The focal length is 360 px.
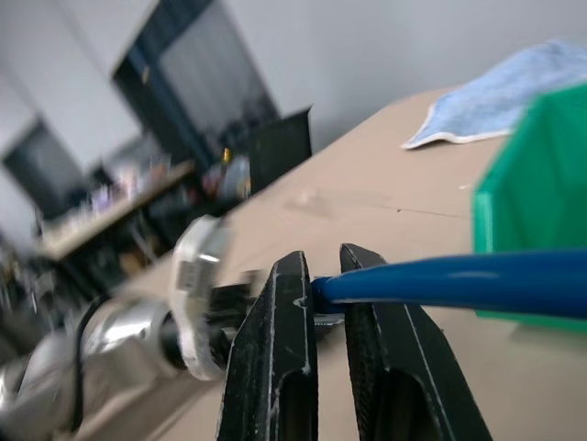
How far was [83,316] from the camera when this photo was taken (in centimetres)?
28.3

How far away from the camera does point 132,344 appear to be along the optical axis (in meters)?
0.261

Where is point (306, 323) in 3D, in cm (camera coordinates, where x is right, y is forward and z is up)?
(0.3, 6.4, -1.8)

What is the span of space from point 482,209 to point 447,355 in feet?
0.444

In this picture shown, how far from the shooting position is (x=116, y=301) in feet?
0.955

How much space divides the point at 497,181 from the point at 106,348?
0.274 metres

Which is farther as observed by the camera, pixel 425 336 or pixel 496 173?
pixel 496 173

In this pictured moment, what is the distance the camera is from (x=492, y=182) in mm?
181

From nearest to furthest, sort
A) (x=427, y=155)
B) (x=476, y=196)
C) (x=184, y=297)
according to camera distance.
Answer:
(x=476, y=196) → (x=184, y=297) → (x=427, y=155)

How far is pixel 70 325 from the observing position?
0.280 metres

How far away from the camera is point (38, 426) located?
0.241 metres

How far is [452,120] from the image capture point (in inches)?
18.71

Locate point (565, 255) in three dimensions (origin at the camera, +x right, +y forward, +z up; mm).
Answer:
(31, 40, -4)

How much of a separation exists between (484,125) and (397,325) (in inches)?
17.65

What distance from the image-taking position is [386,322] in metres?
0.065

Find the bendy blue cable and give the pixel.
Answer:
(440, 280)

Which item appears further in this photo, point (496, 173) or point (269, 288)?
point (496, 173)

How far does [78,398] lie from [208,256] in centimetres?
14.6
